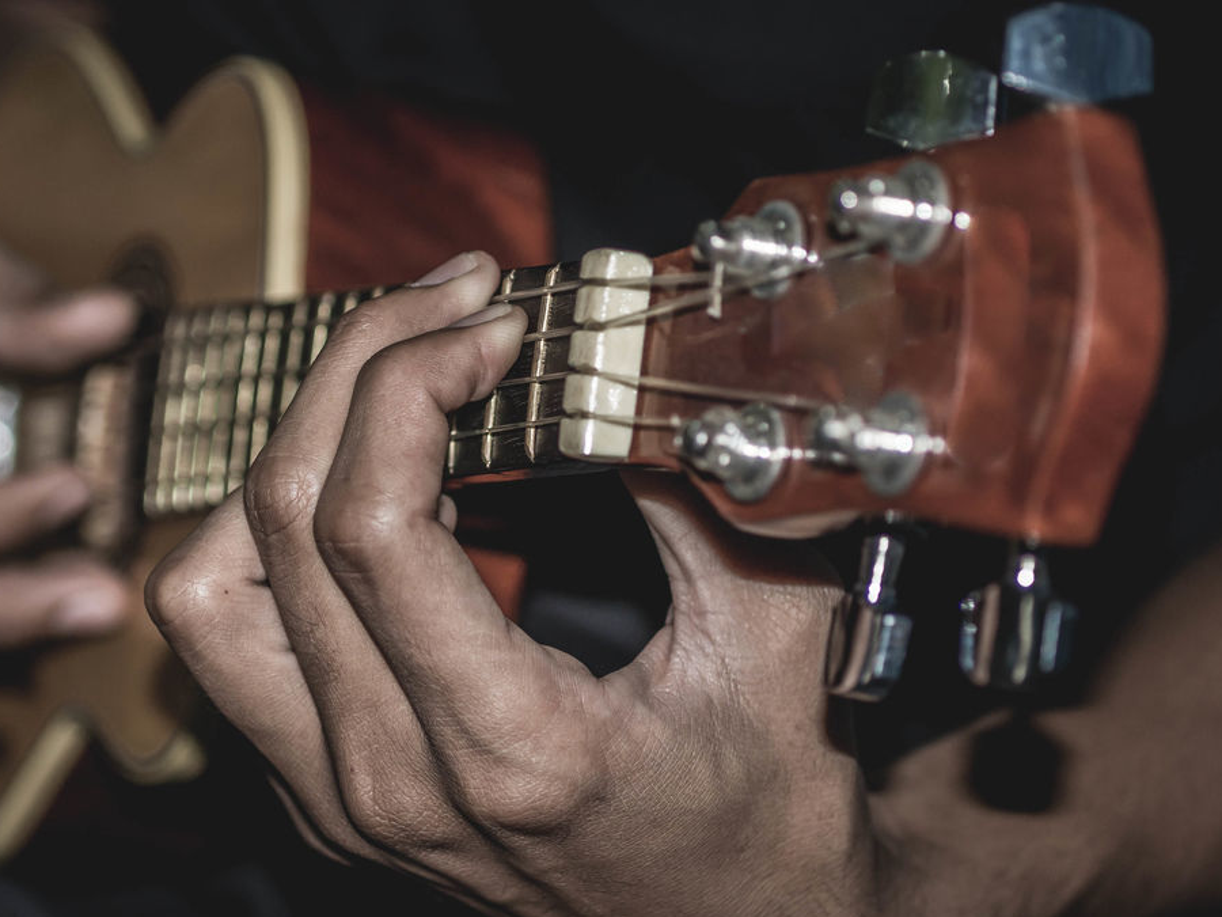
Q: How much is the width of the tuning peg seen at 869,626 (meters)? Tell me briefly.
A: About 0.013 m.
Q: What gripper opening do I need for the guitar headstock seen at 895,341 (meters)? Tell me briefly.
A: 0.075 m wide.
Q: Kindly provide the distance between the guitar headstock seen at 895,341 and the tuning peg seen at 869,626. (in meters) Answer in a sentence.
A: I'd say 0.045 m.
